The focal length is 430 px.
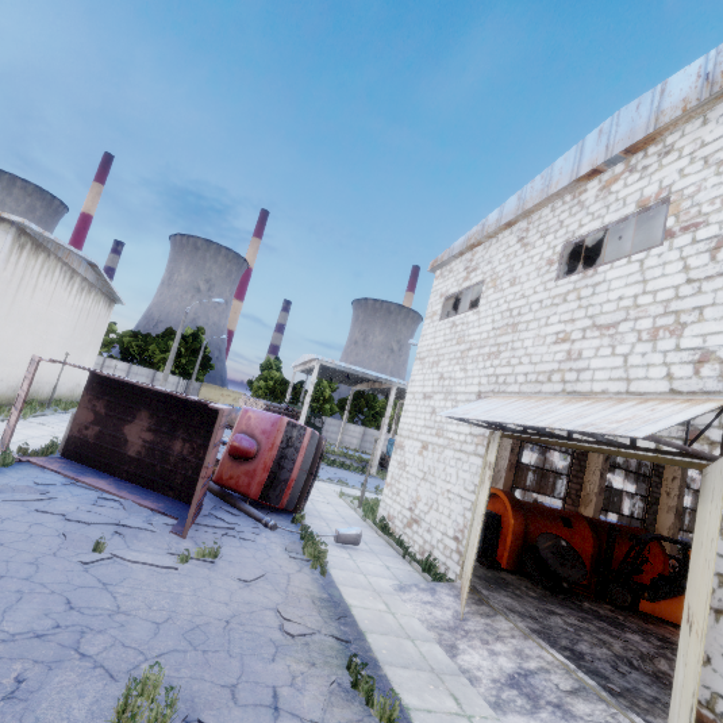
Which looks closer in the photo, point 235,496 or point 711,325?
point 711,325

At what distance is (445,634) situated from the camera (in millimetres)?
8771

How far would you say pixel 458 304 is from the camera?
19187mm

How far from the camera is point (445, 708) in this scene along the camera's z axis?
20.9ft

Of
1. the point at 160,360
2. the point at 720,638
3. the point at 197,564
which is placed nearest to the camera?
the point at 720,638

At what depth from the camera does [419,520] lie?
47.2 ft

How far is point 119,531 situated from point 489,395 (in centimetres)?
999

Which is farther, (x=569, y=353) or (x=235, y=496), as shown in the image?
(x=235, y=496)

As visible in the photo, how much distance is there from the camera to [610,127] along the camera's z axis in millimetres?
10626

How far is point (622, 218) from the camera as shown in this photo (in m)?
9.88

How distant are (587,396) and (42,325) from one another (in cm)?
2507

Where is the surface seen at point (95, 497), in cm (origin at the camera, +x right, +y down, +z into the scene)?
(-703, 361, 1101)

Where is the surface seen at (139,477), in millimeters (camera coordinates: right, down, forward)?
(-6804, 3570, 12875)

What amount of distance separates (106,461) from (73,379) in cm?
1921

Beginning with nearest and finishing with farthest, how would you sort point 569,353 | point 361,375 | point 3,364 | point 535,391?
point 569,353 < point 535,391 < point 3,364 < point 361,375

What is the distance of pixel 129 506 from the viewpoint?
10.9 m

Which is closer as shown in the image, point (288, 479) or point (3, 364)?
point (288, 479)

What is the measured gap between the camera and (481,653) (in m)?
8.22

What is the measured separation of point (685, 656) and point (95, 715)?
669cm

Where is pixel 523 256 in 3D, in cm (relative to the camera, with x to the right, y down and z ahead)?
(476, -311, 1310)

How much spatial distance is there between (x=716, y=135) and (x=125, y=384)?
15946 millimetres

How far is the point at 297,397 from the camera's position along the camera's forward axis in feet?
206

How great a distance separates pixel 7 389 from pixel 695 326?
26322 millimetres
